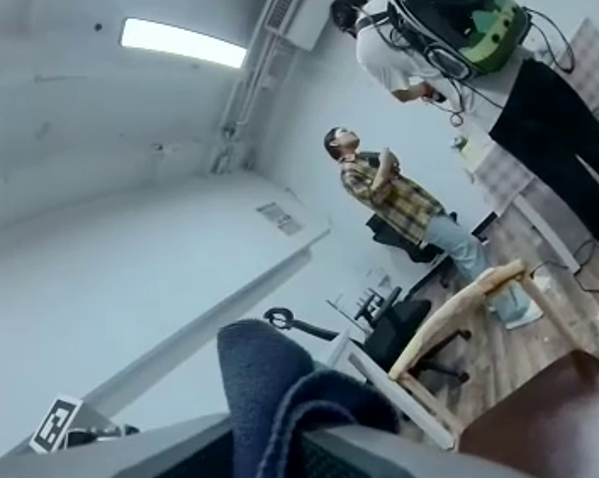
- Work out how far the spot at pixel (350, 272) is from the camera's viewpoint. (Unit: feet) Round it. Digits only.
= 11
- Is the spot at pixel (448, 182) more remote from the camera than the spot at pixel (255, 453)?
= yes
- What depth does the camera see the spot at pixel (48, 302) at (feet)? Round it. Digits only.
= 4
- Looking at this photo, would you say the spot at pixel (111, 192) is nearer to the camera than the spot at pixel (202, 319)?
= no
- Please give distance of the spot at pixel (350, 272) from the spot at pixel (268, 165). (Unit: feet) Round it. Digits only.
= 6
- Is the spot at pixel (268, 165) more than 6.5 feet from where the picture was taken?
= yes
